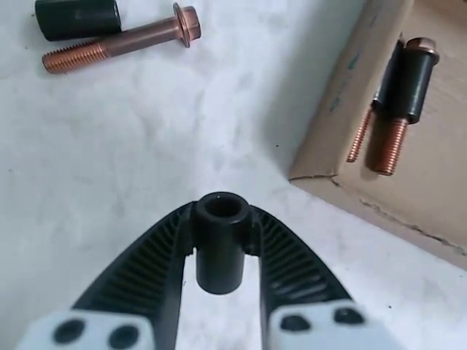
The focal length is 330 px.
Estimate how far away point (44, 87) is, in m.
0.153
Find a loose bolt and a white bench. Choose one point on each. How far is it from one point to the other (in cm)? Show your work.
Loose bolt: at (120, 44), depth ≈ 15.0 cm
White bench: at (147, 146), depth ≈ 15.8 cm
Difference across the image ≈ 4.7 cm
Depth difference = 15.8 − 15.0 = 0.8 cm
Total distance = √(difference across the image² + depth difference²) = √(4.7² + 0.8²) = 4.8 cm
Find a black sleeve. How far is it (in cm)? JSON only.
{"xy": [220, 255], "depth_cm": 12.2}
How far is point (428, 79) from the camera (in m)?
0.165
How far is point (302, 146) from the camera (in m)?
0.168
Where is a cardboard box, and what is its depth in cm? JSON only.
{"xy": [328, 109], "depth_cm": 15.5}
